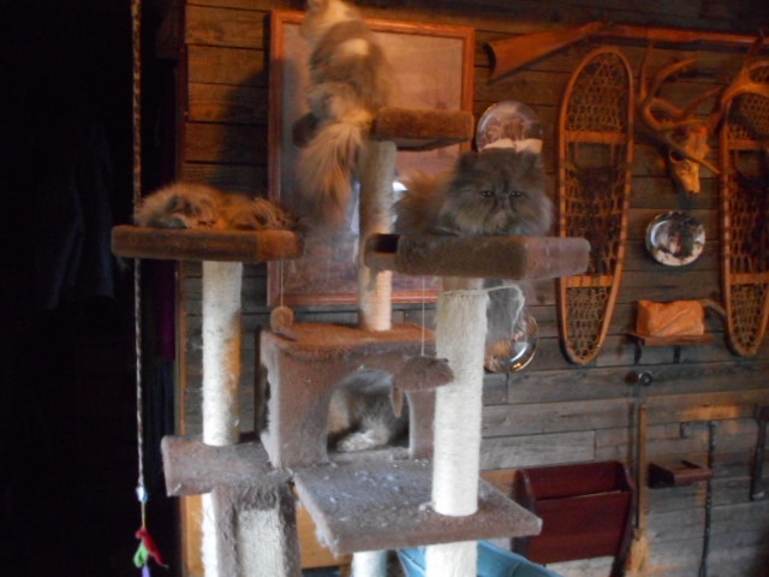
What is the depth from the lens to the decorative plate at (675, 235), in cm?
270.4
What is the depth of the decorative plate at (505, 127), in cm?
248.5
